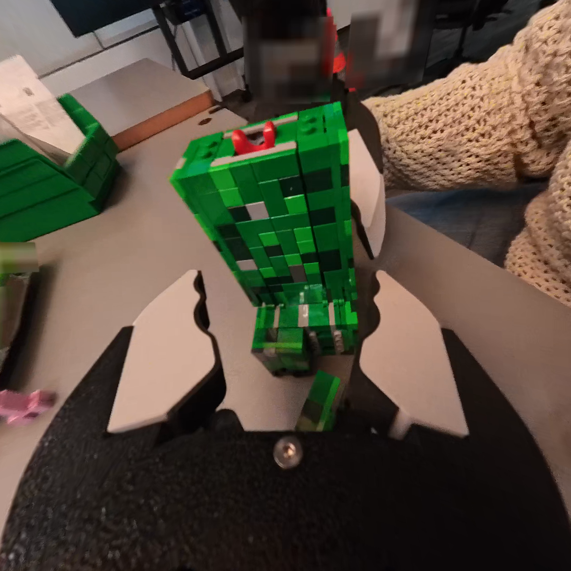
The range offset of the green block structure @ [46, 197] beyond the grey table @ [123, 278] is 71 mm.
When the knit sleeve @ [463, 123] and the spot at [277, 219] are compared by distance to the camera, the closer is the spot at [277, 219].
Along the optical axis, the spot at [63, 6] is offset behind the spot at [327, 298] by 1449 mm.
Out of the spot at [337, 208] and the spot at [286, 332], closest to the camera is the spot at [337, 208].
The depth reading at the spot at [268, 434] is 52 mm.
